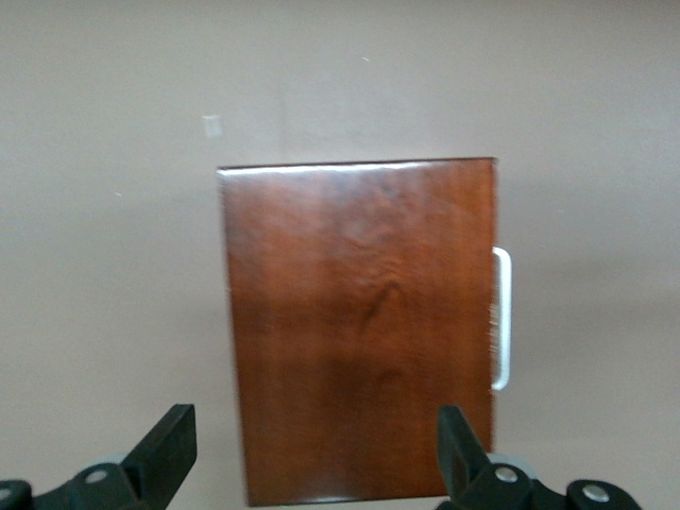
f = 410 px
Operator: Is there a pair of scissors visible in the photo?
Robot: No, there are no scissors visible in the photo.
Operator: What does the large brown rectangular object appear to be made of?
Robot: It appears to be made of polished wood.
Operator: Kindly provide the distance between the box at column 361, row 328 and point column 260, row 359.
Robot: Around 4.0 inches, point to point.
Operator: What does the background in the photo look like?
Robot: The background is a plain, greyish-beige surface with a few small marks.
